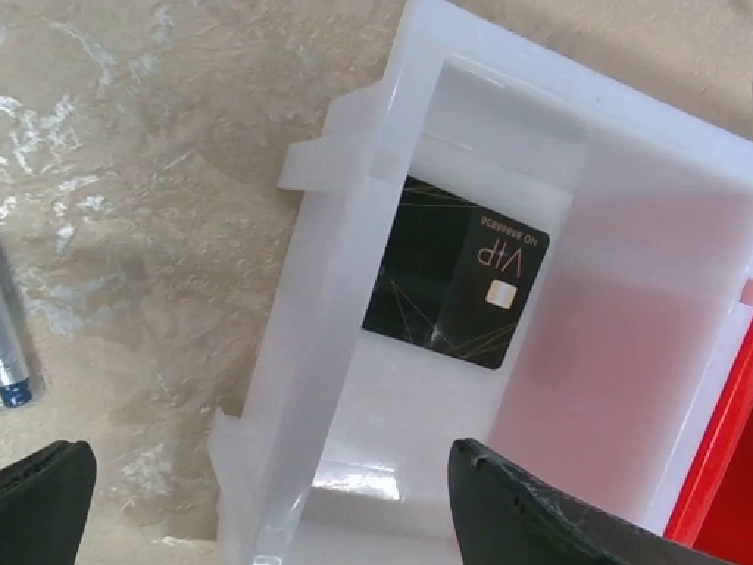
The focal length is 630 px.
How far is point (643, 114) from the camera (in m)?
0.149
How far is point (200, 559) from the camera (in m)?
0.232
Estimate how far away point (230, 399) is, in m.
0.220
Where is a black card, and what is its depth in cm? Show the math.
Pixel: (462, 261)
Endpoints: (432, 349), (479, 207)
Size in the image = √((479 − 432)² + (349 − 207)²) = 150 px
True size ≈ 5.3 cm
Depth = focal length × true size / size in the image = 630 × 5.3 / 150 = 22.3 cm
